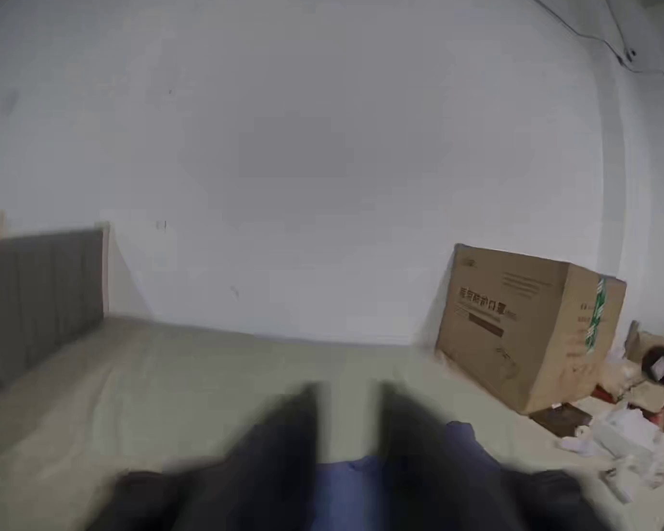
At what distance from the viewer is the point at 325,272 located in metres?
1.086

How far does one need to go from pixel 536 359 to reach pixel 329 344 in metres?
0.767

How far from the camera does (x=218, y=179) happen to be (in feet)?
3.161

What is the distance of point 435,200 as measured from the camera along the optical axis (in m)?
1.117

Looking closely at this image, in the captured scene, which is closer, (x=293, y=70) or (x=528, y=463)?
(x=528, y=463)

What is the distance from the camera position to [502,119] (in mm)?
1099

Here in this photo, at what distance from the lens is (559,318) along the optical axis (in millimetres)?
597

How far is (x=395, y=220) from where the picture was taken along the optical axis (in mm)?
1103

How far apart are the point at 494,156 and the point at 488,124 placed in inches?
6.54

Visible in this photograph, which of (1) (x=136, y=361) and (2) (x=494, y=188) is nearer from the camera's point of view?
(1) (x=136, y=361)

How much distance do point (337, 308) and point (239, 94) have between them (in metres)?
0.963

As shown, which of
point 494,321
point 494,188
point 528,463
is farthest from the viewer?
point 494,188

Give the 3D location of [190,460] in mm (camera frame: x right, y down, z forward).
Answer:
(-271, 362, 384)

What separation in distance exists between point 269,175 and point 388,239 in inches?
21.30

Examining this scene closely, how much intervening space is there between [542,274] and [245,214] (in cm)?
105.3

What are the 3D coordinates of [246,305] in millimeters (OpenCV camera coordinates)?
(-340, 156, 1050)

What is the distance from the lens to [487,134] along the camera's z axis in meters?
1.102

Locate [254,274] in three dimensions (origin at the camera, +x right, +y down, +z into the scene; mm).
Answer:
(-303, 36, 1040)

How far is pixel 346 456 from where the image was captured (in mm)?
476

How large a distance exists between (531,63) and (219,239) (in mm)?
1987

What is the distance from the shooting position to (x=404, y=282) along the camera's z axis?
115.1 centimetres

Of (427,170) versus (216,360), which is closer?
(216,360)

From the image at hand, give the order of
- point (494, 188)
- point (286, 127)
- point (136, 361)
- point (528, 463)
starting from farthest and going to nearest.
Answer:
point (494, 188)
point (286, 127)
point (136, 361)
point (528, 463)
